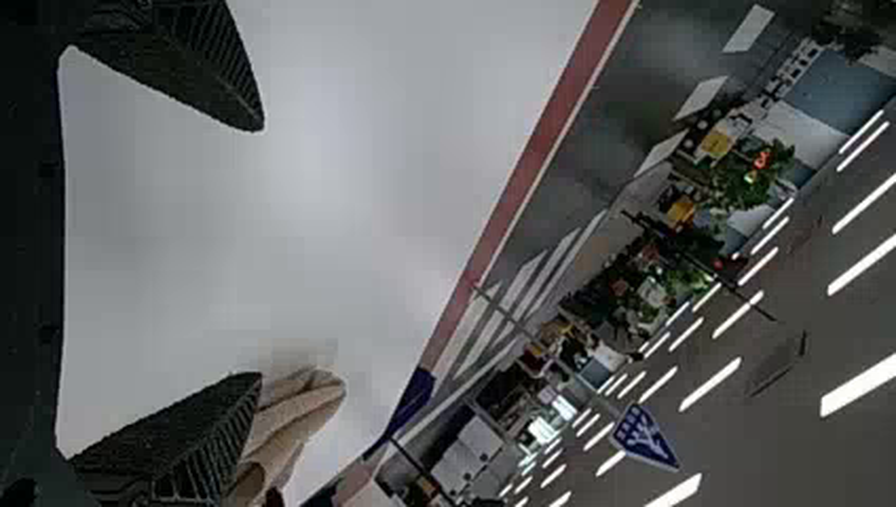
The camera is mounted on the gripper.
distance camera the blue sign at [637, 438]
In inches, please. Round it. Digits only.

126

